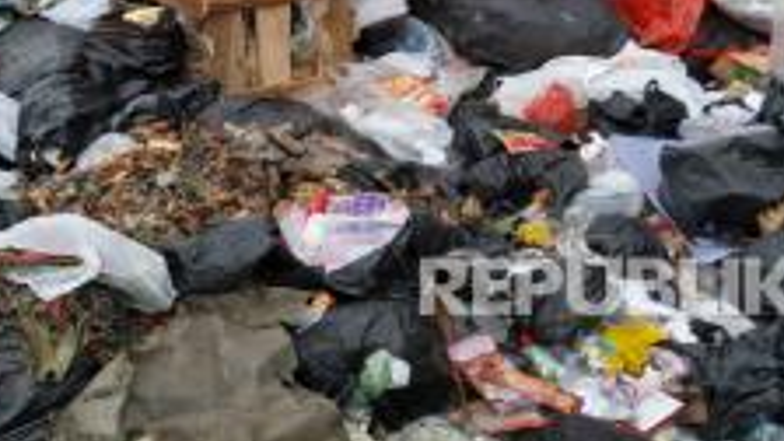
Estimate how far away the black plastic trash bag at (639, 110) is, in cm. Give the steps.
Opposite edges: (589, 102), (688, 113)
Physical size ≈ 31.0 cm
Apparent size = √((688 - 589)² + (113 - 102)²) = 100 px
Focal length ≈ 1440 px
Distance = focal length × physical size / apparent size = 1440 × 31.0 / 100 = 446.4 cm
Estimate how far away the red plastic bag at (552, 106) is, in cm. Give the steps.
Opposite edges: (522, 110), (584, 110)
Physical size ≈ 19.8 cm
Apparent size = 584 - 522 = 62 px
Distance = focal length × physical size / apparent size = 1440 × 19.8 / 62 = 459.9 cm
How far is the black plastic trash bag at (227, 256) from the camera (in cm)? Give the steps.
Opposite edges: (171, 276), (278, 237)
Physical size ≈ 26.8 cm
Apparent size = √((278 - 171)² + (276 - 237)²) = 114 px
Distance = focal length × physical size / apparent size = 1440 × 26.8 / 114 = 338.5 cm
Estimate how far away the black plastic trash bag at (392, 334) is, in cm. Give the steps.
Opposite edges: (294, 369), (452, 369)
Physical size ≈ 35.1 cm
Apparent size = 452 - 294 = 158 px
Distance = focal length × physical size / apparent size = 1440 × 35.1 / 158 = 319.9 cm
